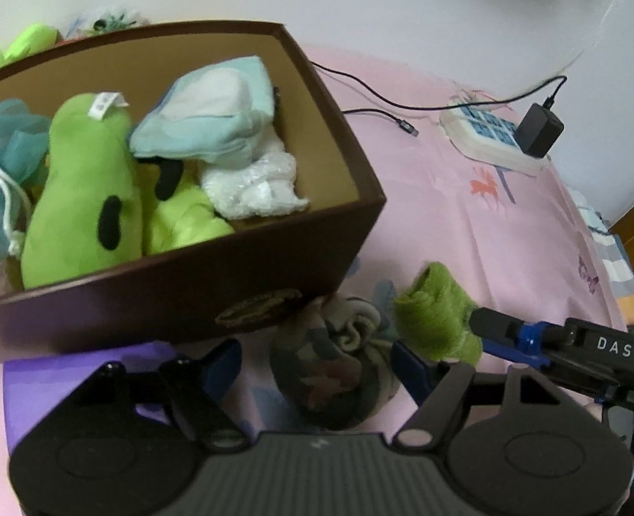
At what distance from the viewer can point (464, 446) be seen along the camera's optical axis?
0.172 feet

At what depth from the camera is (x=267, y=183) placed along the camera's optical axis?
7.09 inches

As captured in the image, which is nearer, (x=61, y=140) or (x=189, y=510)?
(x=189, y=510)

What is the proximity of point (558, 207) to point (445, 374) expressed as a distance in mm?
421

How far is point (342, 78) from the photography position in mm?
378

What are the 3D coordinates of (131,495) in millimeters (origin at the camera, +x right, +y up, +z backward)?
(-32, -40, -36)

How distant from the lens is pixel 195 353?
0.169 metres

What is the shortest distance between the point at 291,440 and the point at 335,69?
444 millimetres

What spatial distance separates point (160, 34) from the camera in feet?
0.580

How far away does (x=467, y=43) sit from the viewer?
408 millimetres

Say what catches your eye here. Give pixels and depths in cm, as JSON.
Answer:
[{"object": "black charger", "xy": [540, 128], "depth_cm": 30.4}, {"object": "white cloth", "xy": [252, 182], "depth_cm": 17.6}, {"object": "light blue cloth", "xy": [209, 109], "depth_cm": 15.6}, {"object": "white power strip", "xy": [484, 135], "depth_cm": 33.3}, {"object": "brown box", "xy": [269, 281], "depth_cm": 12.4}]

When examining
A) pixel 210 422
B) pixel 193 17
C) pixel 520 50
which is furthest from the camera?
pixel 520 50

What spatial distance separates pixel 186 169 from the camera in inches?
6.51

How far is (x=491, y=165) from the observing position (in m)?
0.356

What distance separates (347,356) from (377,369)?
0.018m

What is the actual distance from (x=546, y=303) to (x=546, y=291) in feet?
0.053

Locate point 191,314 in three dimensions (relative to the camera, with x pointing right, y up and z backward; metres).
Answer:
(-0.050, -0.022, -0.119)

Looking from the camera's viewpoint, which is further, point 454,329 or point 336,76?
point 336,76
